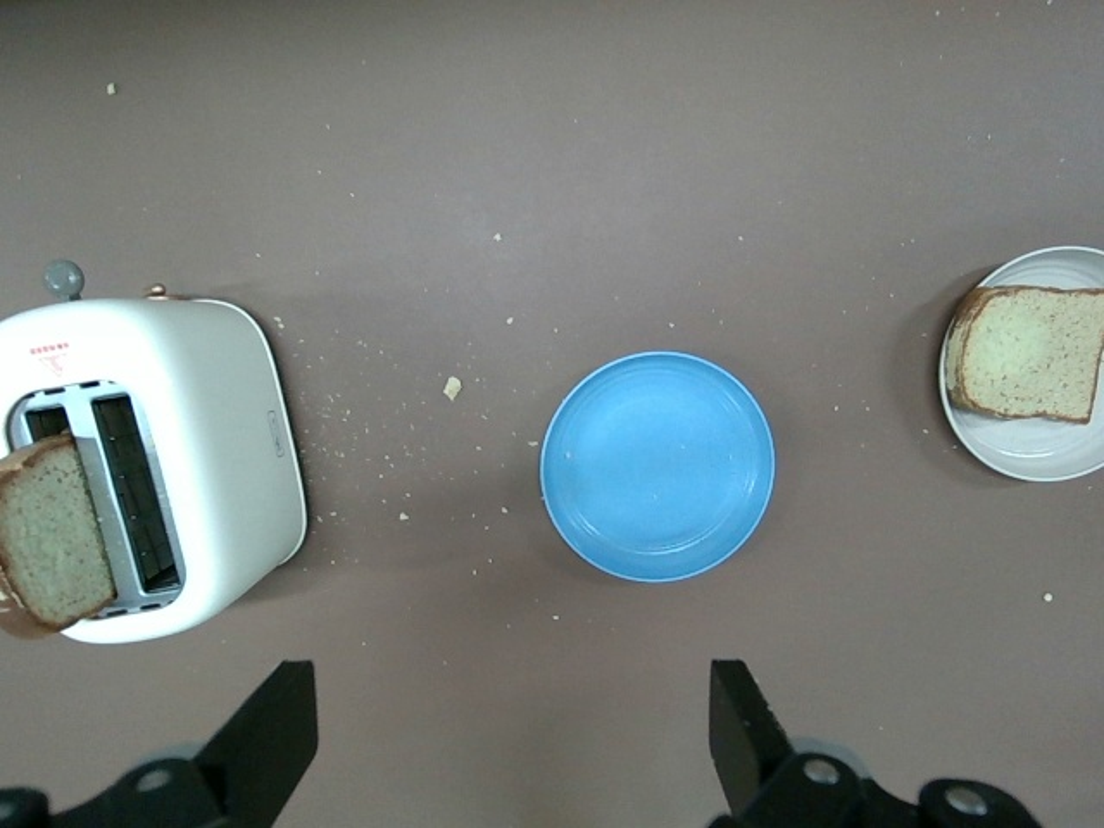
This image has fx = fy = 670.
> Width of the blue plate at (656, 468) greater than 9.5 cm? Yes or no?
Yes
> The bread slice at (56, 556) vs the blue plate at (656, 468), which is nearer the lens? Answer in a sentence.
Of the bread slice at (56, 556) and the blue plate at (656, 468), nearest the camera position is the bread slice.
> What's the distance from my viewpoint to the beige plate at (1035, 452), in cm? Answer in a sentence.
Looking through the camera, the beige plate at (1035, 452) is about 58.2 cm away.
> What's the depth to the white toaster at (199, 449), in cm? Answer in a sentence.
From where the picture was taken, the white toaster at (199, 449) is about 42.5 cm away.
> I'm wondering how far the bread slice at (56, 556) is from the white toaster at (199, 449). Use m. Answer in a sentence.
The Euclidean distance from the white toaster at (199, 449) to the bread slice at (56, 556) measures 0.096 m.
